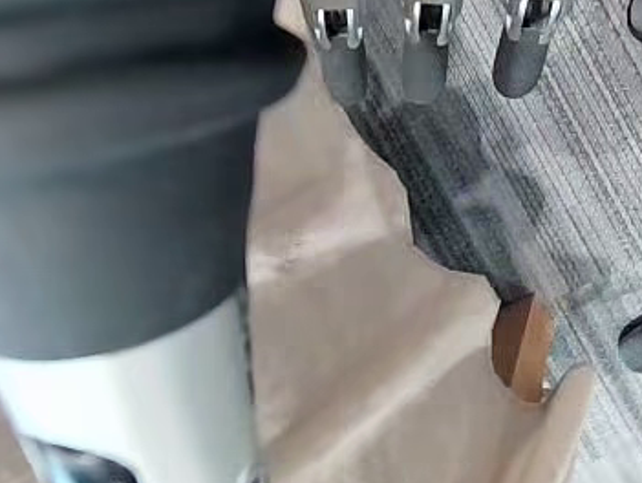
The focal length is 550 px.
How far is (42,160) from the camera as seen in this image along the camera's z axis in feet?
0.154

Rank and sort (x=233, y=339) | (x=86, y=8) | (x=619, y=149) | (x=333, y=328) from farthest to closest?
(x=619, y=149) > (x=333, y=328) > (x=233, y=339) > (x=86, y=8)

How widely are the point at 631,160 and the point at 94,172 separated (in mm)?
632

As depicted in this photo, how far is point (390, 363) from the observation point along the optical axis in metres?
0.290

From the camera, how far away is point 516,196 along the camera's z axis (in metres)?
0.615

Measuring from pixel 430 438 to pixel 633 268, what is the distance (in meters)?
0.421

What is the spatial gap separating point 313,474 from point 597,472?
58.9 centimetres

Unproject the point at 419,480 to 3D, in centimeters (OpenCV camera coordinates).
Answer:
(5.2, 12.4, 28.8)

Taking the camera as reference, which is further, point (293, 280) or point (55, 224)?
point (293, 280)

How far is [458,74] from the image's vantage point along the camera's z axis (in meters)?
0.602

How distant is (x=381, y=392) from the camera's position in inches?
10.76

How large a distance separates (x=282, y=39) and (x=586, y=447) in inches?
29.64

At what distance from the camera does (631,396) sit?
24.85 inches

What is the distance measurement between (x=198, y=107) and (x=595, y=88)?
24.13 inches

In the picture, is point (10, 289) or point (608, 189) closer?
point (10, 289)

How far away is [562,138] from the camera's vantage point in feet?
1.911

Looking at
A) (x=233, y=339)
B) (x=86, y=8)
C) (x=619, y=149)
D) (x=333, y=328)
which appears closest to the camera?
(x=86, y=8)

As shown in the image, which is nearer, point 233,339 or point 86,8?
point 86,8

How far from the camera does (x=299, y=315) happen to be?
0.280 metres

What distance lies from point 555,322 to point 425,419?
0.405 metres

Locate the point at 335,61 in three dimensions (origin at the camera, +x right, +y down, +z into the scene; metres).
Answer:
(0.004, -0.049, 0.148)

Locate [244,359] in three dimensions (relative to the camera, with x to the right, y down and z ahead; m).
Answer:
(-0.009, 0.014, 0.068)

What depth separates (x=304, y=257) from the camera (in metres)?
0.306
